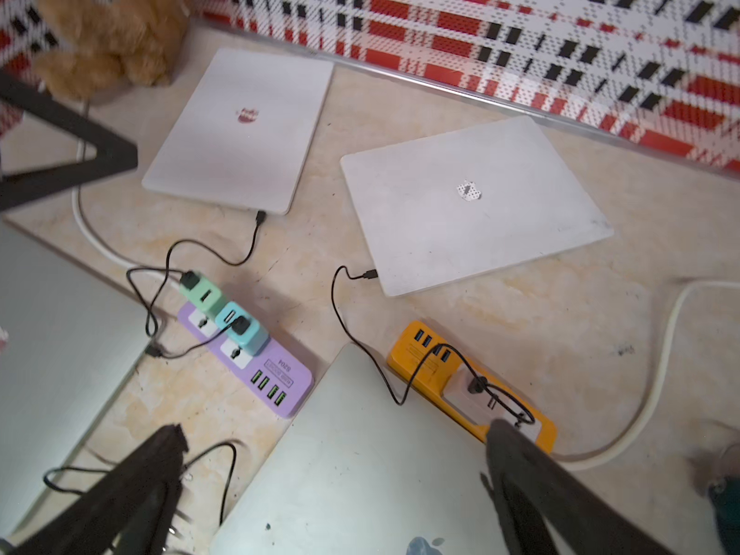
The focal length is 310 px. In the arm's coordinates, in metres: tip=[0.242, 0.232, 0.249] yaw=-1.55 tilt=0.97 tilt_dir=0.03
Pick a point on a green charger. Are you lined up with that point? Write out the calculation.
Green charger: pixel (200, 292)
Where the gripper would land if lowered vertically: (332, 456)
Gap right in the image: about -0.125 m
Gap up in the image: about 0.126 m
Image right, in the arm's axes = (cos(yaw), sin(yaw)) = (cos(-1.55), sin(-1.55)) = (0.021, -1.000)
Image up, in the arm's axes = (-sin(yaw), cos(yaw)) = (1.000, 0.021)
Move = gap right * image right + gap up * image up = -0.125 * (0.021, -1.000) + 0.126 * (1.000, 0.021) = (0.123, 0.128) m
Goal = tip + move = (0.242, 0.232) + (0.123, 0.128) = (0.365, 0.360) m
Distance to move = sqrt(0.123^2 + 0.128^2) = 0.178 m
Lined up (within 0.02 m)? 0.178 >= 0.02, so no
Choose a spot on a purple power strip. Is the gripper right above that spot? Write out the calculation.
Purple power strip: pixel (286, 379)
Where the gripper would land if lowered vertically: (332, 456)
Gap right in the image: about -0.046 m
Gap up in the image: about 0.061 m
Image right, in the arm's axes = (cos(yaw), sin(yaw)) = (cos(-1.55), sin(-1.55)) = (0.021, -1.000)
Image up, in the arm's axes = (-sin(yaw), cos(yaw)) = (1.000, 0.021)
Move = gap right * image right + gap up * image up = -0.046 * (0.021, -1.000) + 0.061 * (1.000, 0.021) = (0.060, 0.047) m
Goal = tip + move = (0.242, 0.232) + (0.060, 0.047) = (0.302, 0.279) m
Distance to move = sqrt(0.060^2 + 0.047^2) = 0.076 m
Lined up (within 0.02 m)? 0.076 >= 0.02, so no
